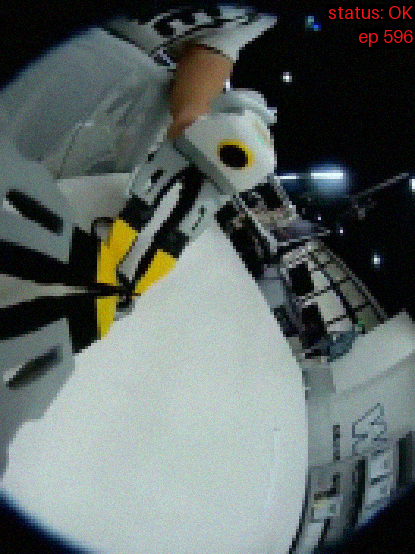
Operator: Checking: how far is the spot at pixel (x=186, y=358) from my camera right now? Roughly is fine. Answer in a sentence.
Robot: I'd say 20 cm.
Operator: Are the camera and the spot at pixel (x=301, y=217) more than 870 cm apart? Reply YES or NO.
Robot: NO
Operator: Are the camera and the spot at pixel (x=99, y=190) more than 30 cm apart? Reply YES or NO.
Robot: NO
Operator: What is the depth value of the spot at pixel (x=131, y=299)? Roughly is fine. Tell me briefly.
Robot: Maybe 15 cm.
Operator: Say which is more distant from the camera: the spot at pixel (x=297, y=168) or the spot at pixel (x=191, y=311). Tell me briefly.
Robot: Looks like the spot at pixel (x=297, y=168).
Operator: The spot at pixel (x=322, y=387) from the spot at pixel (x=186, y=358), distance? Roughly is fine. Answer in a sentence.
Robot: I'd say 229 cm.
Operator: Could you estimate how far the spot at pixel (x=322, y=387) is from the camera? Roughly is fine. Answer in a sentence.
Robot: It's 158 cm away.
